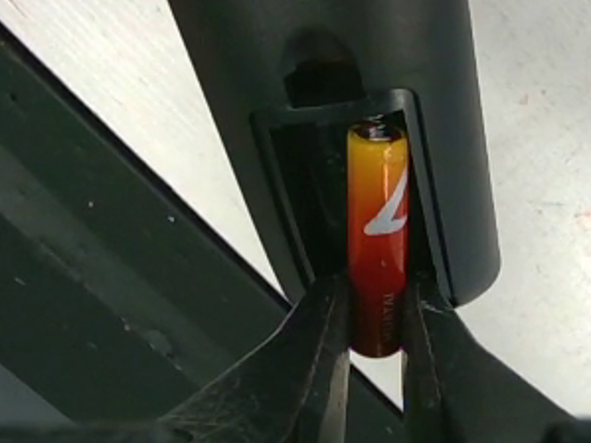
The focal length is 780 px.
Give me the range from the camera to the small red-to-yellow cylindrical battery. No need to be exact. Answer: approximately 5 in
